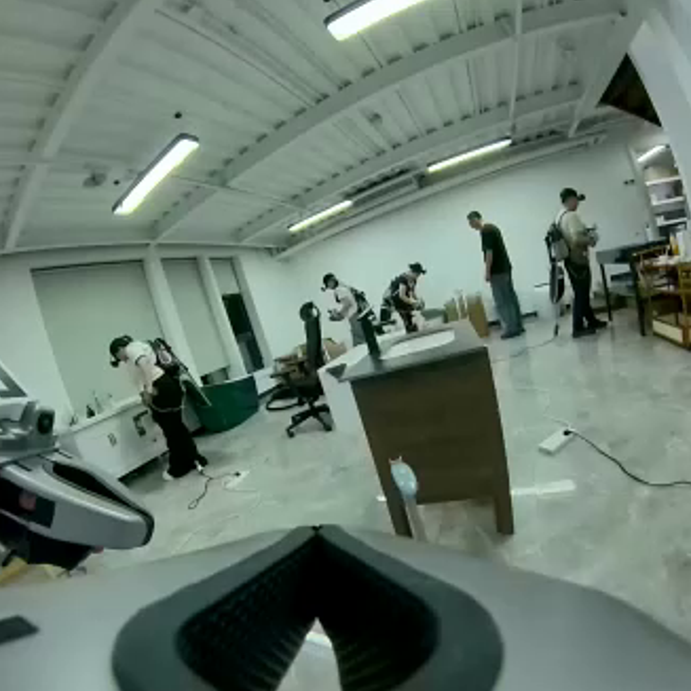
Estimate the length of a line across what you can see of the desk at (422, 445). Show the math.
Physical span ≈ 44.1 cm
Edges: (373, 456), (502, 429)
Span in the image = √((502 − 373)² + (456 − 429)²) = 132 px
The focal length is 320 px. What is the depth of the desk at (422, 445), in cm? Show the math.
Distance = focal length × physical span ÷ span in the image = 320 × 44.1 ÷ 132 = 106.9 cm
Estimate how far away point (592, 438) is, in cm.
131.3
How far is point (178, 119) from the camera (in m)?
1.959
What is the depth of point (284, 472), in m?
2.170
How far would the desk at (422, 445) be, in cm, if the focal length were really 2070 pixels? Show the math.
Distance = focal length × physical span ÷ span in the image = 2070 × 44.1 ÷ 132 = 691.6 cm
